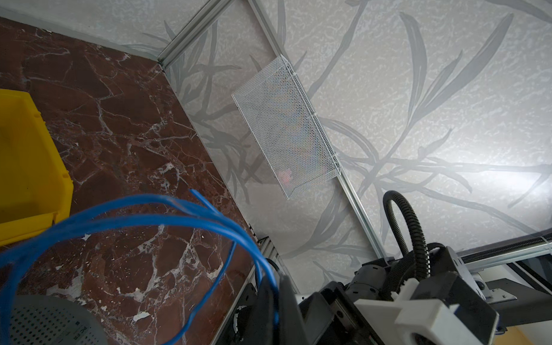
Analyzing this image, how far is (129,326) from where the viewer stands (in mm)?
336

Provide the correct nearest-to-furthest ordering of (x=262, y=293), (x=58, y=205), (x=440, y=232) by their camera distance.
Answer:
(x=262, y=293), (x=58, y=205), (x=440, y=232)

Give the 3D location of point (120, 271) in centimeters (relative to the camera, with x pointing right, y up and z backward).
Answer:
(-27.5, -16.4, -35.7)

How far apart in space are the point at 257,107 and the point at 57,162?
0.467 m

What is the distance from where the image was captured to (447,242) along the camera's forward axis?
634 millimetres

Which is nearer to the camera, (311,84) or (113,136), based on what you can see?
(113,136)

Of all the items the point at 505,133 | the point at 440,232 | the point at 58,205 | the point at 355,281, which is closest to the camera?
the point at 355,281

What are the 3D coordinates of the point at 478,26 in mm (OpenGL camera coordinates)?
(502, 338, -493)

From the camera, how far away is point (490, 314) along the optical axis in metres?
0.113

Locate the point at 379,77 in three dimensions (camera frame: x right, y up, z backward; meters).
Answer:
(0.299, 0.256, -0.578)

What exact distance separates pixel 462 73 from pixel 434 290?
0.643 meters

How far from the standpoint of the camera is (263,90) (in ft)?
1.984

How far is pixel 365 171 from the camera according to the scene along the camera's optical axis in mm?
652

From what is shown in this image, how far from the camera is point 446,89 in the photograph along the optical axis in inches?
21.35

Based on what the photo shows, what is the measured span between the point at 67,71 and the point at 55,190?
0.282 m

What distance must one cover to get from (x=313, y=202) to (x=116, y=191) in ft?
1.847

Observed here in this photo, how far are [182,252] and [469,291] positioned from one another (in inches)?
19.59

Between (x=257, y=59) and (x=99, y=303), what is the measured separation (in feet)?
2.211

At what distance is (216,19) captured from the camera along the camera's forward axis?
2.158 feet

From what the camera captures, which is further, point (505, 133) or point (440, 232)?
point (440, 232)

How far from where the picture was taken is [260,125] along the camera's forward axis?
0.651 m

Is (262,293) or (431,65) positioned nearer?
(262,293)

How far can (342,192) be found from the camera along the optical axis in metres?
0.690
